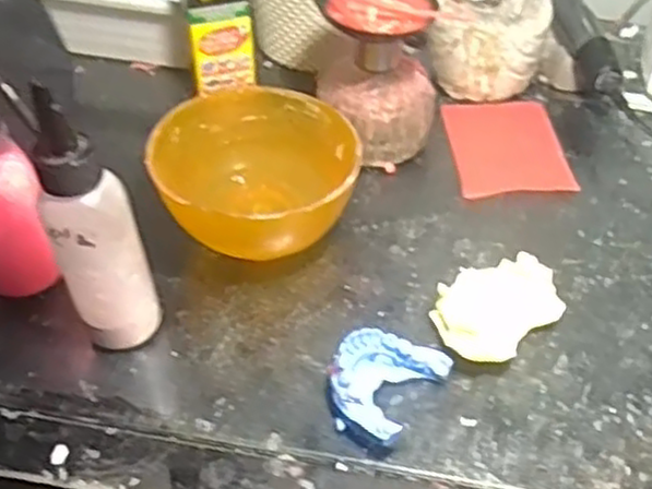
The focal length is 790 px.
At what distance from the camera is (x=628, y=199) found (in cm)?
49.9

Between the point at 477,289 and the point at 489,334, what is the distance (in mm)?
27

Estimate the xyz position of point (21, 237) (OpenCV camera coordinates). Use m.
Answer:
(-0.148, -0.003, 0.417)

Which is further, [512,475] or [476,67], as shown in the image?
[476,67]

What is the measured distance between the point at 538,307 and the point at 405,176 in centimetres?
13.9

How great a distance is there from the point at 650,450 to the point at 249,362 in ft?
0.681

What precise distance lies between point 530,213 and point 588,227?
3.7 centimetres

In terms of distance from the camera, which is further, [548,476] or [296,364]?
[296,364]

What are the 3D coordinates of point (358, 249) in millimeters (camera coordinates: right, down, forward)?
(22, 3, 469)

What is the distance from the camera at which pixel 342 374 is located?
1.254 feet

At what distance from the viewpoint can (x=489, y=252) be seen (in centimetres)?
46.5

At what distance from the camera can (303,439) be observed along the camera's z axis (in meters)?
0.386

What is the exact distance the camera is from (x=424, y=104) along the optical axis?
50.5 cm

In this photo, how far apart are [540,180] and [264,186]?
0.177 metres

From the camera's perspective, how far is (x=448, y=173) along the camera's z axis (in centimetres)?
51.4

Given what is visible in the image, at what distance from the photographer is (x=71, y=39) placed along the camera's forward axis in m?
0.587

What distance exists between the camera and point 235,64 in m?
0.541

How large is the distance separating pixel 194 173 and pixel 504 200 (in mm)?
190

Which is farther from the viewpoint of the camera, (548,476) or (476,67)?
(476,67)

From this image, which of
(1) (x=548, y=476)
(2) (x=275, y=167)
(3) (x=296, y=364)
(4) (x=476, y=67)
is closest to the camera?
(1) (x=548, y=476)

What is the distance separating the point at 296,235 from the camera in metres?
0.444

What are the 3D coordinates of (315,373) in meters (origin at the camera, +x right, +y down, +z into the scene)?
(-0.003, 0.067, 0.411)

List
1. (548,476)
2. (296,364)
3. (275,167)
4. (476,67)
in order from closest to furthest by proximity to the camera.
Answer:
(548,476) < (296,364) < (275,167) < (476,67)
